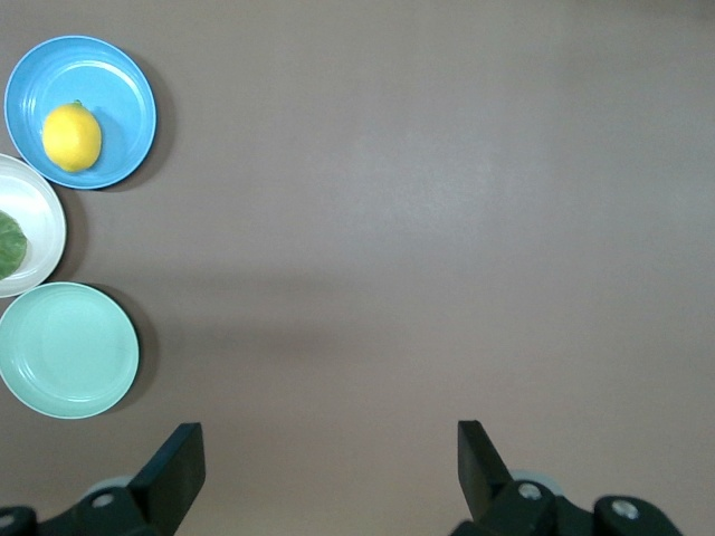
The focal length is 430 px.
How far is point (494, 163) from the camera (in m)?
0.613
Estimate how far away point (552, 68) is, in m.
0.601
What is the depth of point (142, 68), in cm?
59.1
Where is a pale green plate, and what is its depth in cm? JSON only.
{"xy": [68, 340], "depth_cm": 62.0}
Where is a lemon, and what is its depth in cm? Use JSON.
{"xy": [70, 131], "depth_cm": 53.5}
